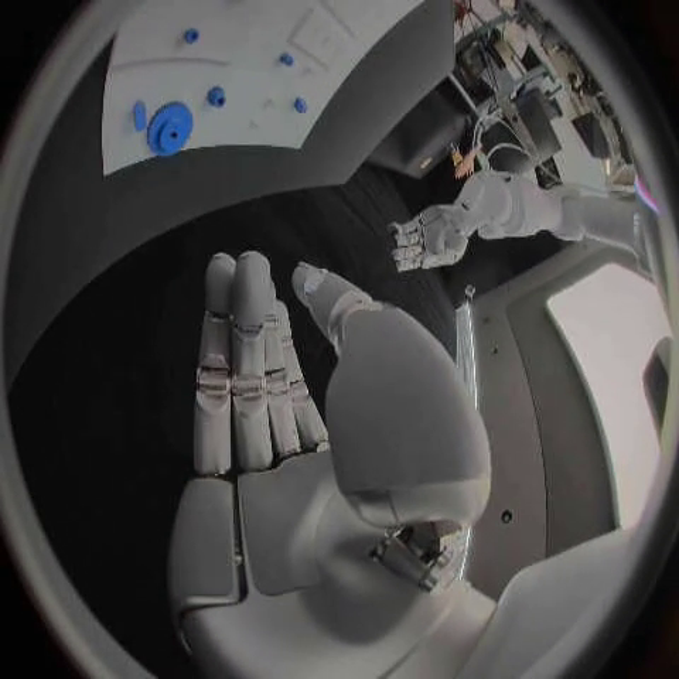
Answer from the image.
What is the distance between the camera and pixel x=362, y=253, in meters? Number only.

1.256

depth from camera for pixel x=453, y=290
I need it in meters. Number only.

2.918

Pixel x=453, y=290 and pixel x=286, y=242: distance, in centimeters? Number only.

311.9

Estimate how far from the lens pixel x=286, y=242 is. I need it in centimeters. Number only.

84.0

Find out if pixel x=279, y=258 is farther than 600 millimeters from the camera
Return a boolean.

true

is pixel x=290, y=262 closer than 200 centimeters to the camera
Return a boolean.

true

